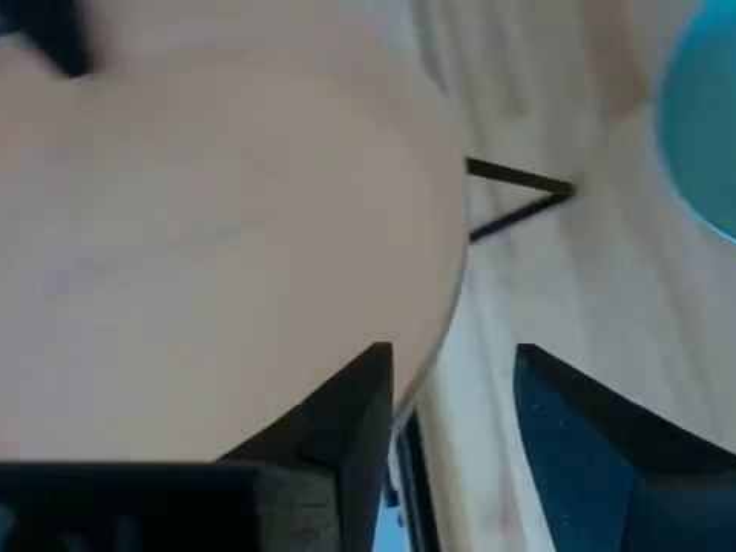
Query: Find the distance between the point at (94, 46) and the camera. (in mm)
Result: 174 mm
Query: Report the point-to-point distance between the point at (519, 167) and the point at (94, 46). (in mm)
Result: 312 mm
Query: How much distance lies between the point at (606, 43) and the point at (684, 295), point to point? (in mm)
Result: 190 mm
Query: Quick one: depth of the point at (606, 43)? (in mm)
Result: 346 mm
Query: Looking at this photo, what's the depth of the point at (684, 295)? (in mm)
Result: 296 mm
